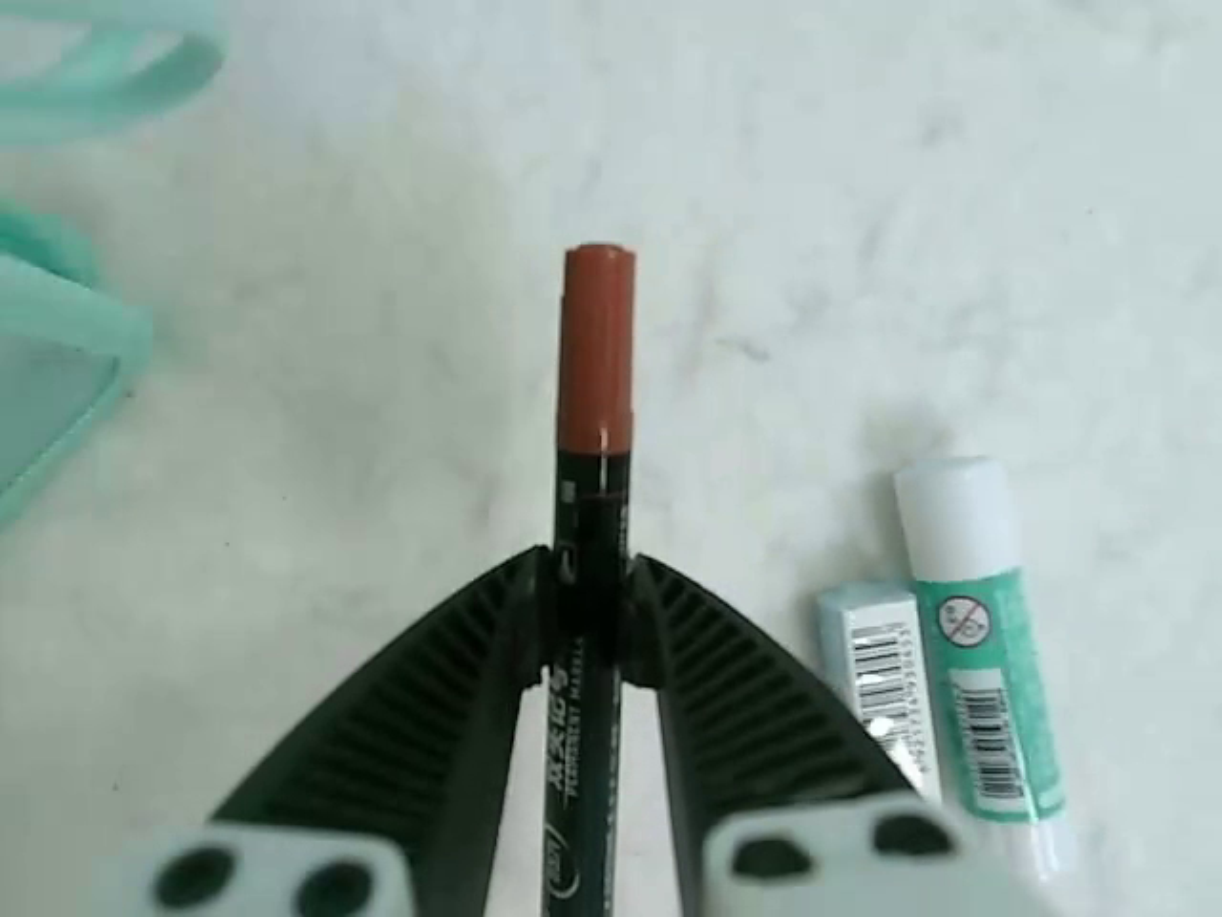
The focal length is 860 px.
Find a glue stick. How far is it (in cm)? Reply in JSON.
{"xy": [970, 631], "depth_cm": 17.9}
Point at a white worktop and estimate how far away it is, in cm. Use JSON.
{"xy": [344, 287], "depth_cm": 17.6}
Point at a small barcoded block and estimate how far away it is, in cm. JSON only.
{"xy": [883, 660], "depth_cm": 17.9}
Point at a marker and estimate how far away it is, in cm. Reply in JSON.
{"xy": [594, 363], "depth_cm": 12.2}
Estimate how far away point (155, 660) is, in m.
0.174
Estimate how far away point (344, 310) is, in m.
0.176
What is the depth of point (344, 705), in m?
0.098
